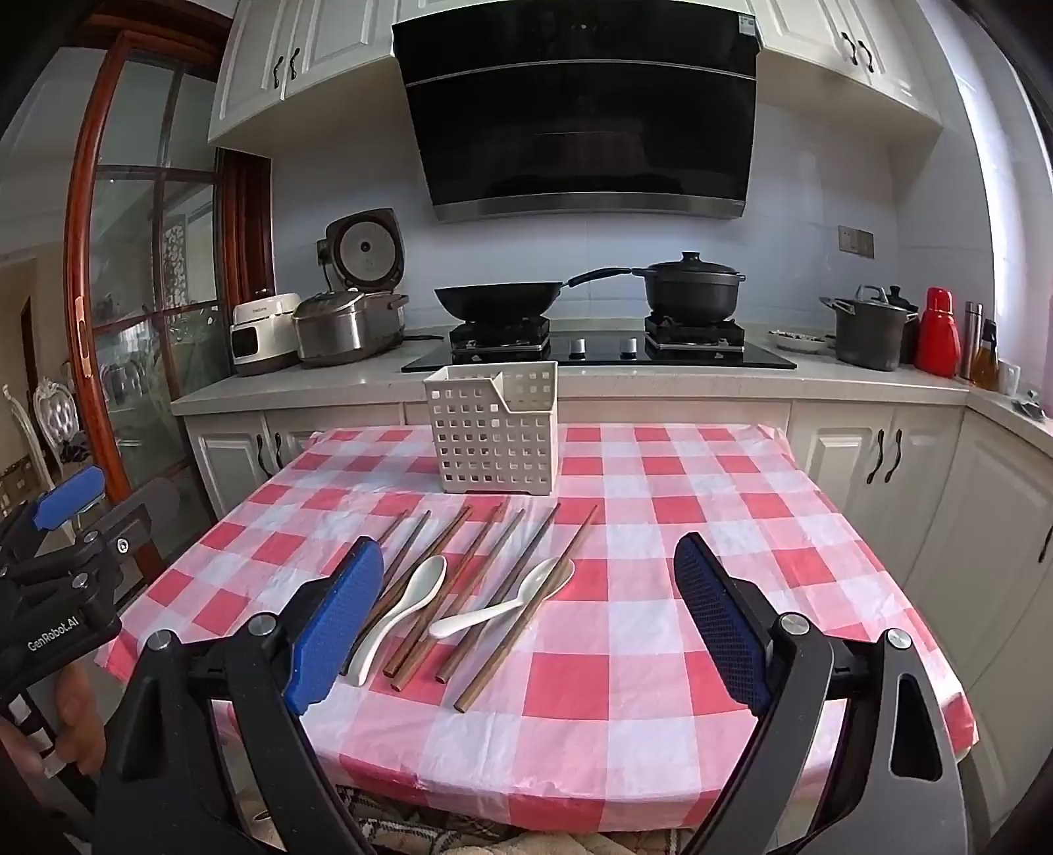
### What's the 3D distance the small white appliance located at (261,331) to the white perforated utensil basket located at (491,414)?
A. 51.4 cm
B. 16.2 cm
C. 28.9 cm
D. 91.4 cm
D

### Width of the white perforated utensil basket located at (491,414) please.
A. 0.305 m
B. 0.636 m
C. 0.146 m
C

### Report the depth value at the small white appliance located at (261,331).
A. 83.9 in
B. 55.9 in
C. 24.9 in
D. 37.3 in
D

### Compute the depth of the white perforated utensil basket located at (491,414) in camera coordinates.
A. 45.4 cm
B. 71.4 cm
A

